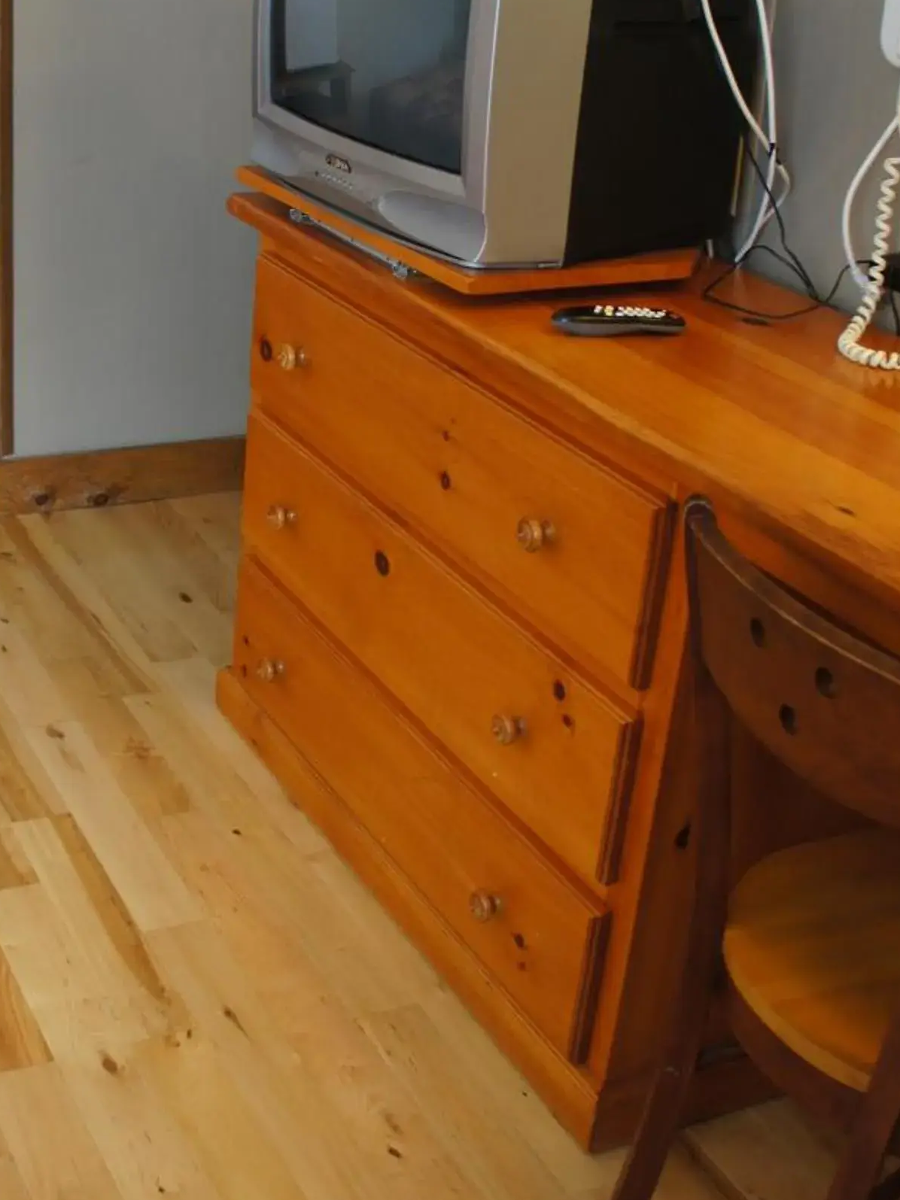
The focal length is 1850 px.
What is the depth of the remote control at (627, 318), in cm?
212.1
